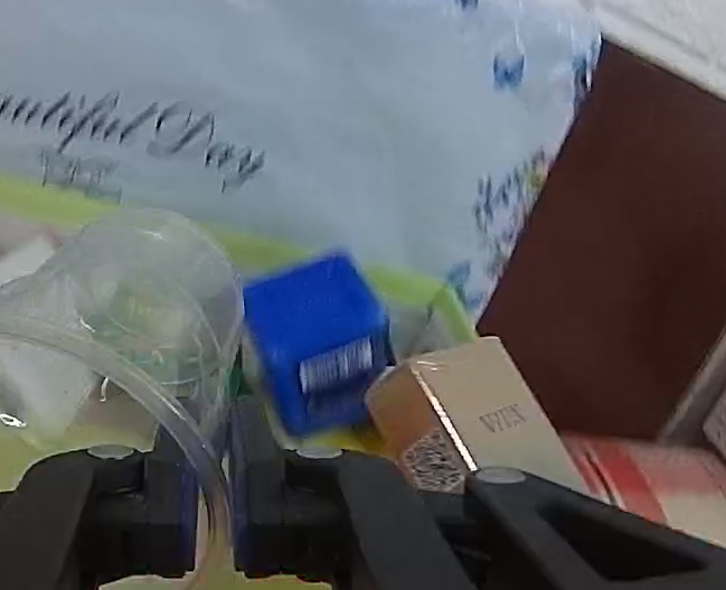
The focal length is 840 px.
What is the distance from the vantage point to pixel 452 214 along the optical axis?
42.8 centimetres

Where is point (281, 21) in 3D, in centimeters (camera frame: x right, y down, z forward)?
(-3.4, -11.9, 34.8)

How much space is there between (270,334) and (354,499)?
24.0cm

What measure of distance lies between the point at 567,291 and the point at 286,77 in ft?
0.715

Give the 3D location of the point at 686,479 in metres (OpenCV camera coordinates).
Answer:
(0.228, 0.130, 0.540)

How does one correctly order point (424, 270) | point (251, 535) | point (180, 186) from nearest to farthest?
point (251, 535) → point (180, 186) → point (424, 270)

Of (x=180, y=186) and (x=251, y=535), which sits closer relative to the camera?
(x=251, y=535)

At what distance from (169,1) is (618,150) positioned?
253mm

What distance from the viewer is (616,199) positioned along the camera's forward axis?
457 millimetres

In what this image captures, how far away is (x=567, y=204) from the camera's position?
44.9 centimetres

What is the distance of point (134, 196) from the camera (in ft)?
1.230

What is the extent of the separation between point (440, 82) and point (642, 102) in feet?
0.410

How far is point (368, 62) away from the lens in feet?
1.214

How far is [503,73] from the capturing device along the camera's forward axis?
393 mm

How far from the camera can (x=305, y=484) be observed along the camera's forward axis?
0.359ft

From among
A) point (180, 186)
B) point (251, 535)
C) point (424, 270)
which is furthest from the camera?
point (424, 270)

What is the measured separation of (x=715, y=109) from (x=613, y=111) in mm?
76

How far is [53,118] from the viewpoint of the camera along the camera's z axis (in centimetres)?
34.2

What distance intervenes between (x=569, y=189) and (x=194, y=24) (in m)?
0.222

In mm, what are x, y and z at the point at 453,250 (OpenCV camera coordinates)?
(48, -23, 440)

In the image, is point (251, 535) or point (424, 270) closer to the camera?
point (251, 535)

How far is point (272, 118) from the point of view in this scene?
1.217 feet
